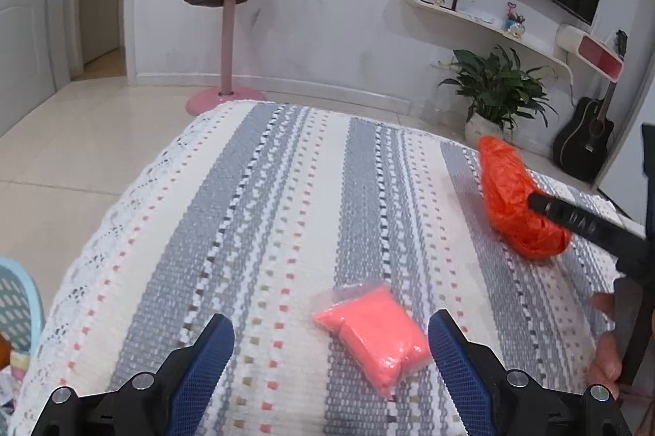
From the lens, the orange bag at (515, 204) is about 0.249 m away.
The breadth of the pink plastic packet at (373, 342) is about 0.040 m.
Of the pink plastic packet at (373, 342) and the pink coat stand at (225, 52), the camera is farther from the pink coat stand.
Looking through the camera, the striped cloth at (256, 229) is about 0.229 m away.
